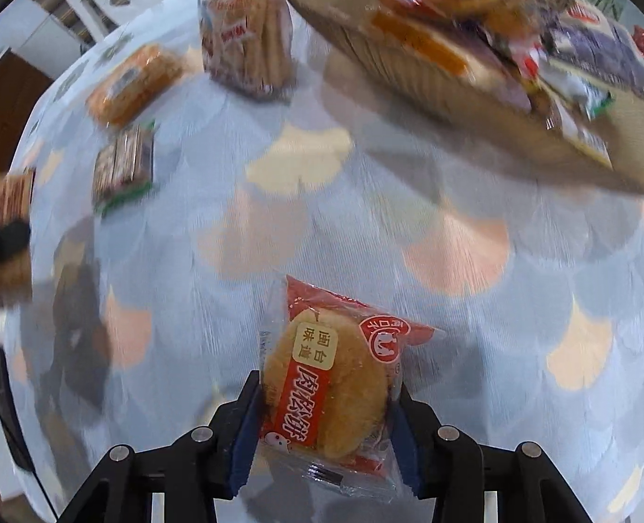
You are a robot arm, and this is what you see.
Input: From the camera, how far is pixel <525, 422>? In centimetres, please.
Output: 10.5
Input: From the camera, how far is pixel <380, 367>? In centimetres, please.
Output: 8.7
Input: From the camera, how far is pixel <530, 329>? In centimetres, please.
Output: 11.5
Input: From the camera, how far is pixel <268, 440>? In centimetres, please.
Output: 9.0
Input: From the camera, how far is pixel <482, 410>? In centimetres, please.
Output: 11.1
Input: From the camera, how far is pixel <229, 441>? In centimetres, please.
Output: 6.7
